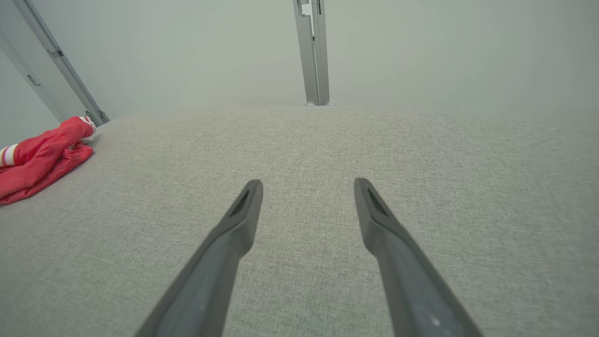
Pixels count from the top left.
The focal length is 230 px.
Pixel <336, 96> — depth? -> 26.9 inches
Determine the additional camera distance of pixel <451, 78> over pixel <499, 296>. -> 16.9 inches
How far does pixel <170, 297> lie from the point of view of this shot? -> 2.3 inches
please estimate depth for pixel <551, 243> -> 6.0 inches
